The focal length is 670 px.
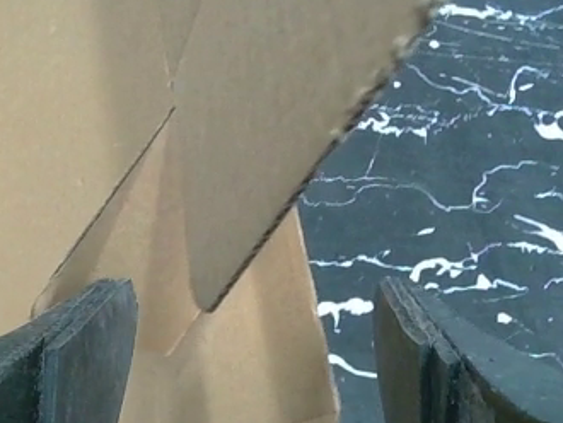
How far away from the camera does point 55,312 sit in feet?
0.39

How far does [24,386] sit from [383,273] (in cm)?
26.3

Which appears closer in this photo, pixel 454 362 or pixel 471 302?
pixel 454 362

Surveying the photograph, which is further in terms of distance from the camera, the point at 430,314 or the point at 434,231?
the point at 434,231

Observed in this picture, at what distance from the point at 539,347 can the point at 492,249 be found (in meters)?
0.06

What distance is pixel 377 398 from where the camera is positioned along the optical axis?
306 millimetres

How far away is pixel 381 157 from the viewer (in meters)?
0.38

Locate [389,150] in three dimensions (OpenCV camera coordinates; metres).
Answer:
(0.061, -0.034, 0.382)

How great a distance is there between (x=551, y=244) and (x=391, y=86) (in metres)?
0.13

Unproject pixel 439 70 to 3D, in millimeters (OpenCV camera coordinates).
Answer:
(99, -89, 423)

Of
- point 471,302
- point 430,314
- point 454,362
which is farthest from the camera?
point 471,302

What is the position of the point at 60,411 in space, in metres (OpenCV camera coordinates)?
(-0.035, 0.032, 0.105)

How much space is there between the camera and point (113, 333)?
0.459 feet

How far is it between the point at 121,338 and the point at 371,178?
0.792 feet

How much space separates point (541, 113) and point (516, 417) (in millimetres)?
385

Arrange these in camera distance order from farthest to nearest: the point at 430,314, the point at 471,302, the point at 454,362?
1. the point at 471,302
2. the point at 430,314
3. the point at 454,362

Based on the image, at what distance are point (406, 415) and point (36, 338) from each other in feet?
0.22

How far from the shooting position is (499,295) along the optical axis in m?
0.35

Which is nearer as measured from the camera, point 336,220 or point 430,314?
point 430,314

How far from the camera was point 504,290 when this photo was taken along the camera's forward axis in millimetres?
348

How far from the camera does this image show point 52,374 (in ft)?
0.33

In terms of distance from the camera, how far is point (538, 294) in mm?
351

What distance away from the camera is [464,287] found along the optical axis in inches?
13.56
